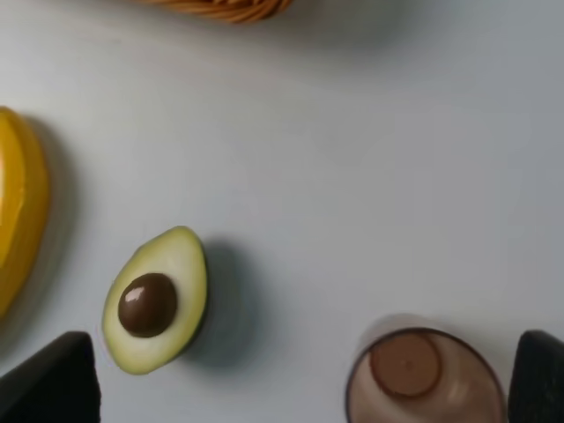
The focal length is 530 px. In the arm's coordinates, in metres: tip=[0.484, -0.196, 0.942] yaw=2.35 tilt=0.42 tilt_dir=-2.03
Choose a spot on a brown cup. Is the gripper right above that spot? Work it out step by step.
Brown cup: pixel (416, 374)
Going straight down, the gripper lands at: (338, 264)
Error right in the picture ≈ 0.038 m
Error up in the picture ≈ -0.039 m
Picture right, in the arm's axes = (cos(yaw), sin(yaw)) = (cos(2.35), sin(2.35)) = (-0.703, 0.711)
Picture up, in the arm's axes = (-sin(yaw), cos(yaw)) = (-0.711, -0.703)
Move = error right × picture right + error up × picture up = 0.038 × (-0.703, 0.711) + (-0.039) × (-0.711, -0.703) = (0.001, 0.054) m
Target = tip + move = (0.484, -0.196) + (0.001, 0.054) = (0.485, -0.142) m
Length of the move = √(0.001² + 0.054²) = 0.054 m
Lined up (within 0.02 m)? 0.054 ≥ 0.02, so no
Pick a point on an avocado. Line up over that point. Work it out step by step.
Avocado: pixel (157, 295)
Going straight down, the gripper lands at: (338, 264)
Error right in the picture ≈ -0.100 m
Error up in the picture ≈ -0.013 m
Picture right, in the arm's axes = (cos(yaw), sin(yaw)) = (cos(2.35), sin(2.35)) = (-0.703, 0.711)
Picture up, in the arm's axes = (-sin(yaw), cos(yaw)) = (-0.711, -0.703)
Move = error right × picture right + error up × picture up = -0.100 × (-0.703, 0.711) + (-0.013) × (-0.711, -0.703) = (0.080, -0.062) m
Target = tip + move = (0.484, -0.196) + (0.080, -0.062) = (0.564, -0.258) m
Length of the move = √(0.080² + (-0.062)²) = 0.101 m
Lined up before moving (within 0.02 m)? 0.101 ≥ 0.02, so no
